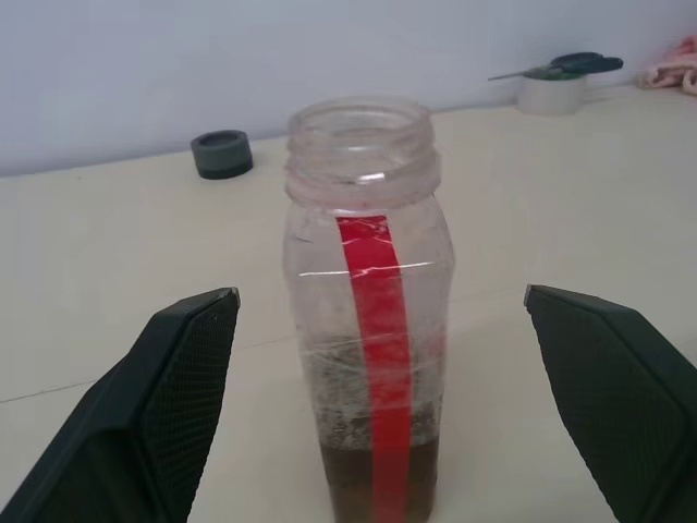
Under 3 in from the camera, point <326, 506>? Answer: No
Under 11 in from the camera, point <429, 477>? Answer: Yes
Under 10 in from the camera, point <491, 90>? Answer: No
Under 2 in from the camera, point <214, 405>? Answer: No
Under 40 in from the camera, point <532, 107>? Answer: Yes
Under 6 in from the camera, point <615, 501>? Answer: Yes
